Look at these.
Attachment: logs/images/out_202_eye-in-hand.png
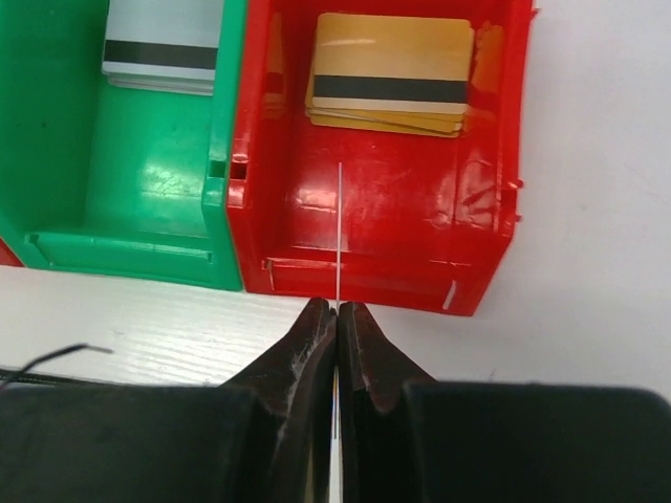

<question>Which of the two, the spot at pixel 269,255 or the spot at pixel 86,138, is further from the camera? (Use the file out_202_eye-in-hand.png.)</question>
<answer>I'd go with the spot at pixel 86,138.</answer>
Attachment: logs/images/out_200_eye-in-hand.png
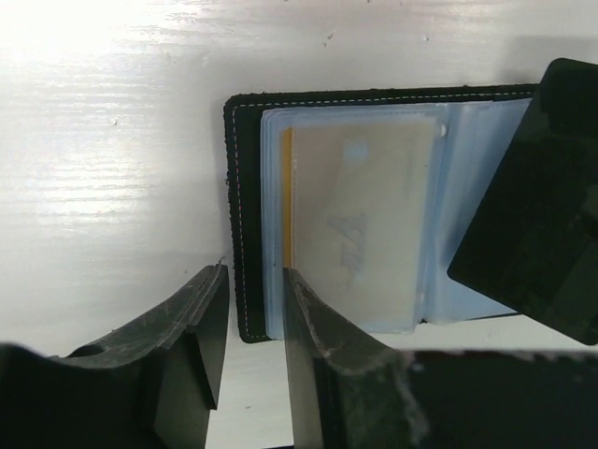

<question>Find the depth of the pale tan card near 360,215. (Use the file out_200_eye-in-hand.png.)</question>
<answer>That's 6.2 inches.</answer>
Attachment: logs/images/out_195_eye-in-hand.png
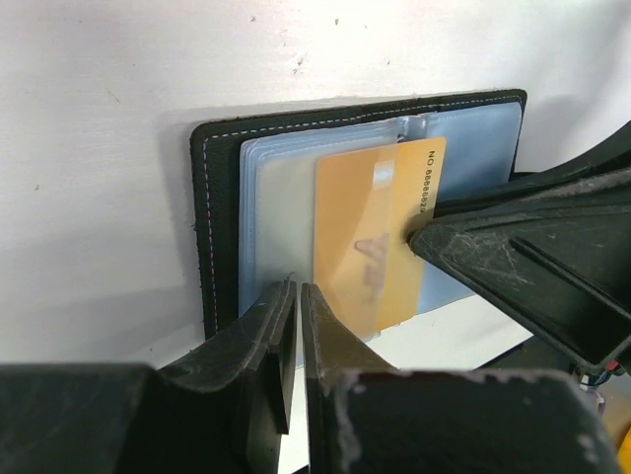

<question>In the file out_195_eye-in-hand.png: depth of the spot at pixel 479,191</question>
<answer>Roughly 7.0 inches.</answer>
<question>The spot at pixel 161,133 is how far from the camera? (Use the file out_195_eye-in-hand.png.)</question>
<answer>The spot at pixel 161,133 sits about 4.5 inches away.</answer>
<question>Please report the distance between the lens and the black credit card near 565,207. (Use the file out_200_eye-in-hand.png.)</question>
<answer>Its depth is about 5.5 inches.</answer>
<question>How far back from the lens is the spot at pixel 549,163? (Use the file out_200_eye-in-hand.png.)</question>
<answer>I'd estimate 5.5 inches.</answer>
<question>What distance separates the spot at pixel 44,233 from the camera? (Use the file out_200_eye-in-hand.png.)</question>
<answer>Roughly 5.7 inches.</answer>
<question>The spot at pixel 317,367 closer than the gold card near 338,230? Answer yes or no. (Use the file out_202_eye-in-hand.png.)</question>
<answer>yes</answer>
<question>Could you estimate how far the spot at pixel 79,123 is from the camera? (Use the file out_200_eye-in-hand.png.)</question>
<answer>The camera is 5.3 inches from the spot at pixel 79,123.</answer>
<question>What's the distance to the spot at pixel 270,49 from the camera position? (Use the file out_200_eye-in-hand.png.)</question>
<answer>Depth: 5.4 inches.</answer>
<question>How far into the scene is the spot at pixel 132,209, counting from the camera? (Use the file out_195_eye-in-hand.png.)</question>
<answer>The spot at pixel 132,209 sits about 4.7 inches away.</answer>
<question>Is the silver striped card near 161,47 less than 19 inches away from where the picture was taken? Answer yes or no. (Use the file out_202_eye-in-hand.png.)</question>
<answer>yes</answer>
